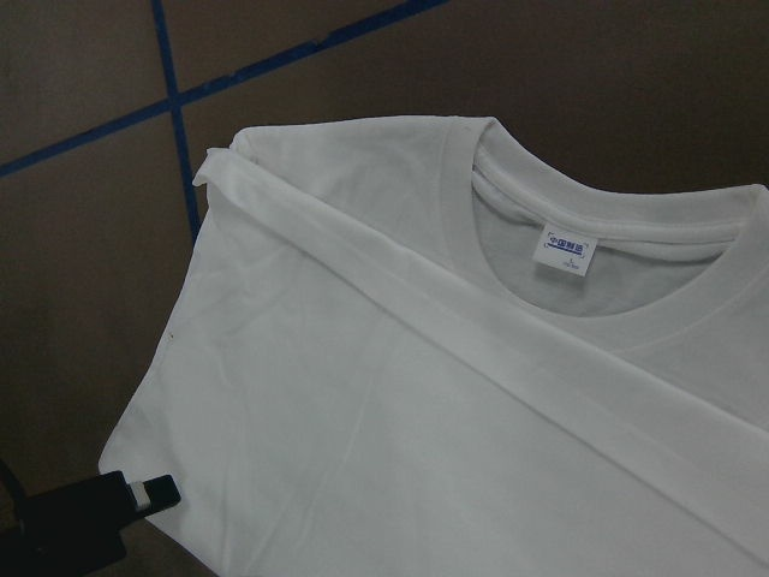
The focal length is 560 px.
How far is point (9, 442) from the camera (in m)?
0.491
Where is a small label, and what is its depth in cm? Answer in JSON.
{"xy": [567, 251], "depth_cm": 31.7}
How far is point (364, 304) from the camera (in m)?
0.367
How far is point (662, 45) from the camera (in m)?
0.306
